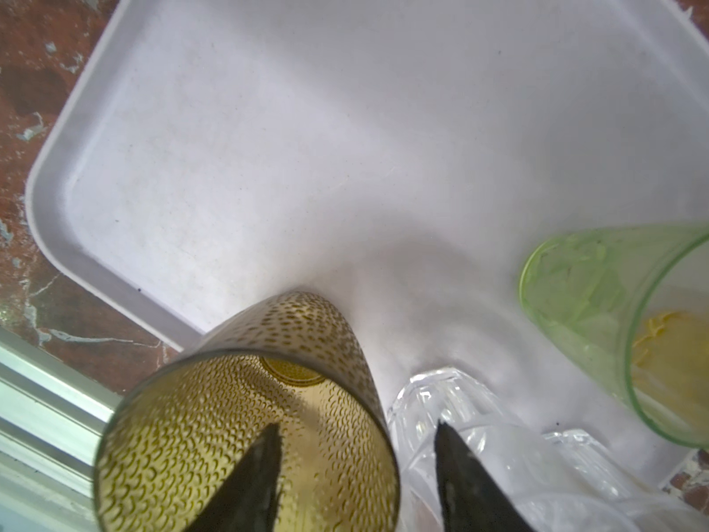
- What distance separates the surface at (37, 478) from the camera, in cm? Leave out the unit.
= 18.3
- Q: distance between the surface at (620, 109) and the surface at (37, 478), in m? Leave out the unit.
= 0.390
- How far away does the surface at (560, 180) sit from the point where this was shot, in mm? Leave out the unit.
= 163
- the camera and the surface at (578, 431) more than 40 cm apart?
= No.
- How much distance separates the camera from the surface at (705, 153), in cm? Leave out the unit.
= 16.3
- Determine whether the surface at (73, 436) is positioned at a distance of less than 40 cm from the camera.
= Yes.
